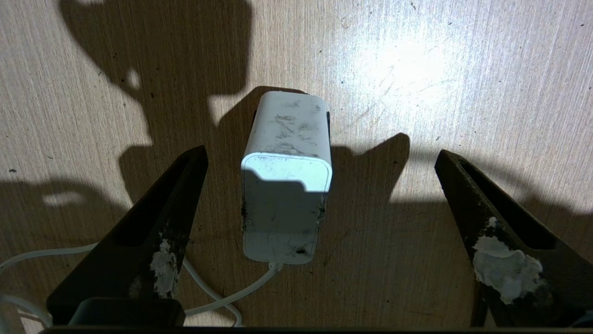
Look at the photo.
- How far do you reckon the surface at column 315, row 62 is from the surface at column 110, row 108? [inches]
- 4 in
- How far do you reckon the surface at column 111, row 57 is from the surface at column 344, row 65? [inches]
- 4 in
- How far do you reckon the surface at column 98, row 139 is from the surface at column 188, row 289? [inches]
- 4 in
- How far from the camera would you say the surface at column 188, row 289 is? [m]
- 0.18 m
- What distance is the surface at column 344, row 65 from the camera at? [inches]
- 5 in
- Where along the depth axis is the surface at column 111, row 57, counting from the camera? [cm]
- 13 cm
